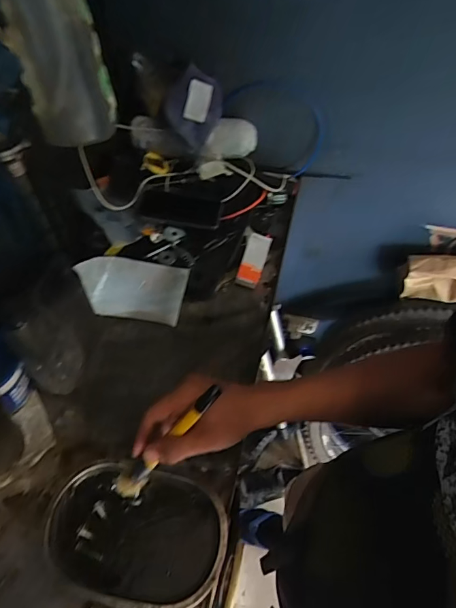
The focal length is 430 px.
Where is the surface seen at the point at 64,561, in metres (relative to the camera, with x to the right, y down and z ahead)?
(-0.194, 0.305, 0.508)

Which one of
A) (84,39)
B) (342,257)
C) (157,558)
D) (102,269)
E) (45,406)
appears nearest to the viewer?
(84,39)

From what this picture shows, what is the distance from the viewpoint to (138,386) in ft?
2.141

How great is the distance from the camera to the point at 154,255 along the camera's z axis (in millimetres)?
755

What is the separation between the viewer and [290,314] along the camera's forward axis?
4.584 ft

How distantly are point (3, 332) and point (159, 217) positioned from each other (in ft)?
1.186

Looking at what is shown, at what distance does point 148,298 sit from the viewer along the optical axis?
73.1 cm

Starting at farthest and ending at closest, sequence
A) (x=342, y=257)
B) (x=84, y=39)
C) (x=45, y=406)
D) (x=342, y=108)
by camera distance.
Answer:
(x=342, y=257)
(x=342, y=108)
(x=45, y=406)
(x=84, y=39)

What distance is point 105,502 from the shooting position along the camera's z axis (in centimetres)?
55.3

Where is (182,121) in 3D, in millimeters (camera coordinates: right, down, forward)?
(-89, -360, 846)

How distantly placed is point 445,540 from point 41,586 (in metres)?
0.472

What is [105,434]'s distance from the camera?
622 millimetres

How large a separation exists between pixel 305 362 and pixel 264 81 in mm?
728

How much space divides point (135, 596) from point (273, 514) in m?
0.900

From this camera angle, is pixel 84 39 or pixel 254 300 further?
pixel 254 300

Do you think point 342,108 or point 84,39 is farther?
point 342,108

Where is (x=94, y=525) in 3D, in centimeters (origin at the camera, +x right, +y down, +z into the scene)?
(-16.8, 27.8, 53.9)

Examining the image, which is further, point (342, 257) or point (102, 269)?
point (342, 257)

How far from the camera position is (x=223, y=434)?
44.1cm

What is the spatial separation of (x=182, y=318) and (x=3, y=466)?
13.24 inches

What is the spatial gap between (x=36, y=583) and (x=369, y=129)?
910 millimetres

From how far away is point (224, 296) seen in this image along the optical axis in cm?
77.3

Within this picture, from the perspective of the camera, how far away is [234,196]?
2.682 ft
